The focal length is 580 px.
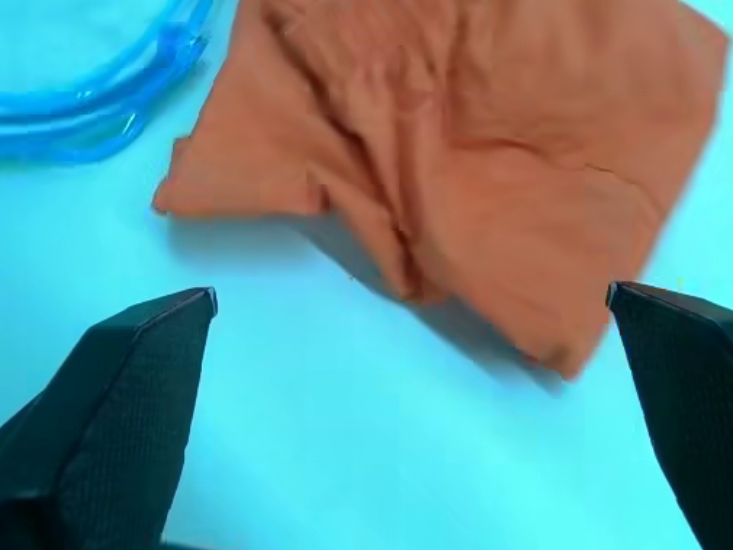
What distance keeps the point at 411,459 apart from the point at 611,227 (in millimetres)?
104

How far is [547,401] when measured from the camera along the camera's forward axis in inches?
7.20

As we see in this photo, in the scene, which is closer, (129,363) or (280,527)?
(129,363)

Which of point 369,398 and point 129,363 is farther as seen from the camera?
point 369,398

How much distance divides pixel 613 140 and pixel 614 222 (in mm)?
35

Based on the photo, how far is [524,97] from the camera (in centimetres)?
20.4

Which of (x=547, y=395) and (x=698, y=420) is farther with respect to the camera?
(x=547, y=395)

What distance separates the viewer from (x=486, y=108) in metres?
0.203

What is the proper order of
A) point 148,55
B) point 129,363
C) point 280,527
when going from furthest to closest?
point 148,55, point 280,527, point 129,363

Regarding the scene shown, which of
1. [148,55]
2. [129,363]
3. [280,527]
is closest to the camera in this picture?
[129,363]

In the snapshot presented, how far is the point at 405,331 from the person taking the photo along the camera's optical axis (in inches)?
7.64

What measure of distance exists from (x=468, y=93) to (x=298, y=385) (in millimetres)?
118

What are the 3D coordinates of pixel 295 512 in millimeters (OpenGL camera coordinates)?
(-21, -71, -174)

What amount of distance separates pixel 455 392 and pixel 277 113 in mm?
112

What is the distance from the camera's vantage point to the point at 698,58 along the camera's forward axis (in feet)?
0.698

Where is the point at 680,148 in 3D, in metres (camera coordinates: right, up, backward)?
(0.119, 0.048, -0.211)

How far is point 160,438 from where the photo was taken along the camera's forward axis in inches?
3.09

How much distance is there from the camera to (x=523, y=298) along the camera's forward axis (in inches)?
7.30

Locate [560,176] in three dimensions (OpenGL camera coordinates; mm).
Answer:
(70, 36, -205)

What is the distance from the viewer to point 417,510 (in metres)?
0.173

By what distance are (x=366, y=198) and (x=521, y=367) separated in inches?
3.05

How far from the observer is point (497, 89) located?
0.203 m

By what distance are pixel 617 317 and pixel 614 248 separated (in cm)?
10.1
